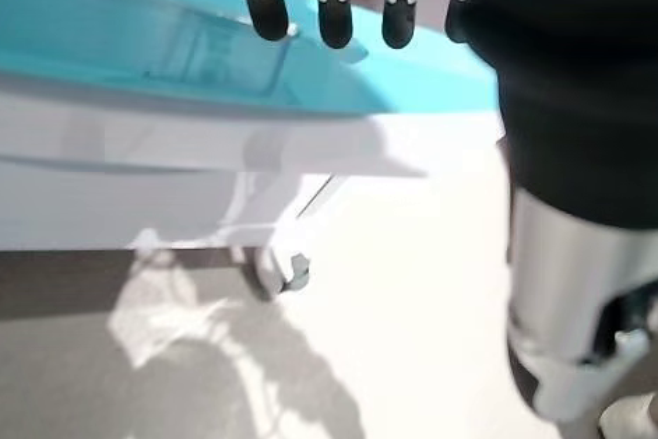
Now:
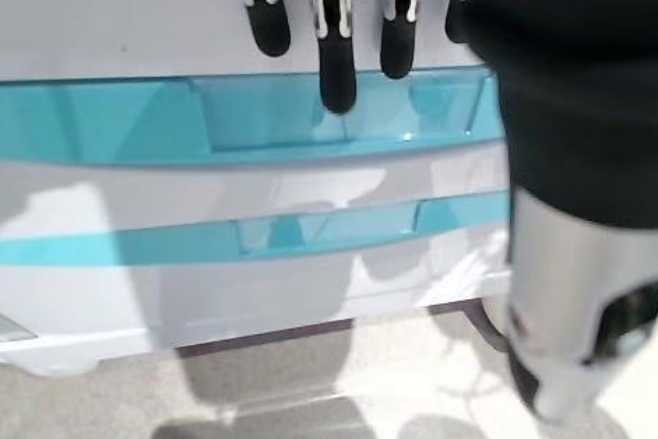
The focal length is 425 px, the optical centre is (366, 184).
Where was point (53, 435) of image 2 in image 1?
out of view
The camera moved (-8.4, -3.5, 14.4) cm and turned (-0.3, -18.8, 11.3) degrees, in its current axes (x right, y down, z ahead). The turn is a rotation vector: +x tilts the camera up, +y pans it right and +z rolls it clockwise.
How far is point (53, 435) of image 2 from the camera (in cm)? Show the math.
In image 1: out of view, so can't triangulate
Estimated depth ~ 45.6 cm
